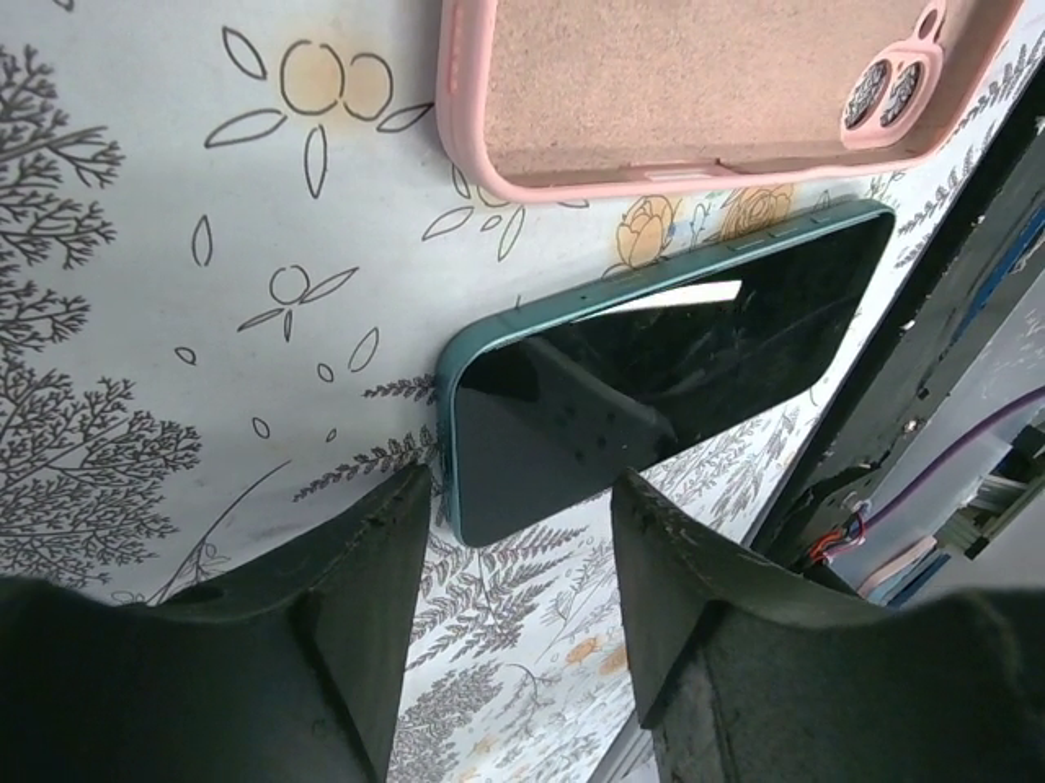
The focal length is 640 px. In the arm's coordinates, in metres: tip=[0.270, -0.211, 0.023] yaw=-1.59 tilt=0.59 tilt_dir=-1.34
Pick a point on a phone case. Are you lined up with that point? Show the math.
Phone case: at (582, 98)
Spot straight below the gripper: (502, 462)
Offset right in the image ≈ 0.016 m
Offset up in the image ≈ 0.080 m
Image right, in the arm's axes = (cos(yaw), sin(yaw)) = (cos(-1.59), sin(-1.59)) = (-0.019, -1.000)
Image up, in the arm's axes = (-sin(yaw), cos(yaw)) = (1.000, -0.019)
Move = offset right * image right + offset up * image up = 0.016 * (-0.019, -1.000) + 0.080 * (1.000, -0.019) = (0.080, -0.018) m
New position = tip + move = (0.270, -0.211) + (0.080, -0.018) = (0.350, -0.229) m
Distance to move = sqrt(0.080^2 + (-0.018)^2) = 0.082 m
Lined up (within 0.02 m)? 0.082 >= 0.02, so no
